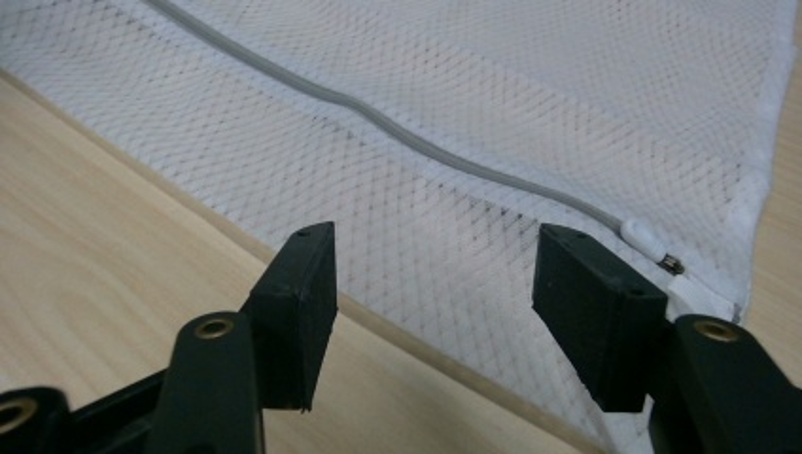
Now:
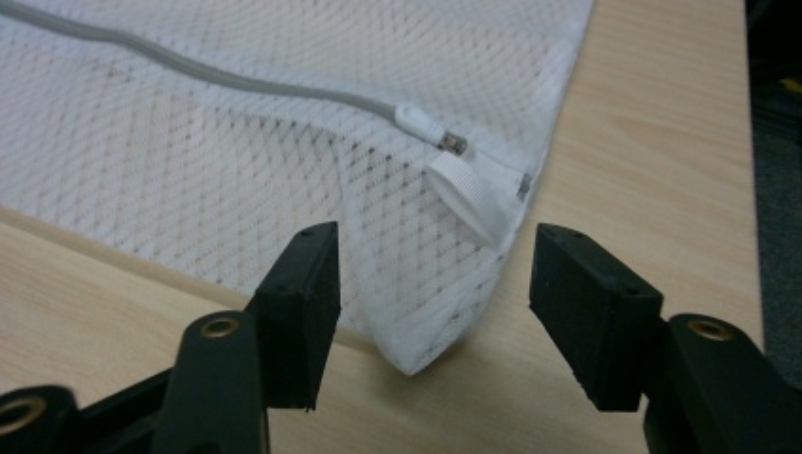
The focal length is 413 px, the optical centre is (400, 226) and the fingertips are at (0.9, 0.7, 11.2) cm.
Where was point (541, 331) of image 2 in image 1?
out of view
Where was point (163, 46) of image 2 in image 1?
[389, 117]
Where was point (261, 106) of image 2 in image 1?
[486, 192]
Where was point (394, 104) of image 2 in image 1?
[618, 217]
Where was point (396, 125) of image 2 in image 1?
[621, 237]
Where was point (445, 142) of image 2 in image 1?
[664, 261]
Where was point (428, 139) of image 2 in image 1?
[650, 255]
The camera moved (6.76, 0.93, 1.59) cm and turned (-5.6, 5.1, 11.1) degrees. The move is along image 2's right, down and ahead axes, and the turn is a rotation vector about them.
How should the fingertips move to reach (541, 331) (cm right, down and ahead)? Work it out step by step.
In image 1: out of view, so can't triangulate
Estimated depth ≈ 13.0 cm
Right of the camera = (x - centre x) * depth / focal length = (541 - 400) * 13.0 / 413 = 4.4 cm
Down from the camera = (y - centre y) * depth / focal length = (331 - 226) * 13.0 / 413 = 3.3 cm
Offset = (right, down, depth) - fingertips = (4.4, 3.3, 13.0) - (0.9, 0.7, 11.2) = (3.5, 2.6, 1.8) cm
Would closing now pinch that exact spot? no
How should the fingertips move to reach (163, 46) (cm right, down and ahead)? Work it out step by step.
In image 1: (389, 117)
Lens distortion: small
Corrected for the turn = (389, 117) rotated by (5.6, -5.1, -11.1) degrees = (326, 80)
Parallax in x = 326 - 163 = 163 px
Pixels from centre = 326 - 400 = -74 px
Depth = (focal length * move right - pixels from centre * move ahead) / parallax = (413 * 6.76 - (-74) * 1.59) / 163 = (2791.88 - (-117.66)) / 163 = 2909.54 / 163 = 17.8 cm
Right of the camera ≈ -10.3 cm
Down from the camera ≈ -7.9 cm
Offset = (right, down, depth) - fingertips = (-10.3, -7.9, 17.8) - (0.9, 0.7, 11.2) = (-11.2, -8.6, 6.6) cm
Would closing now pinch that exact spot? no
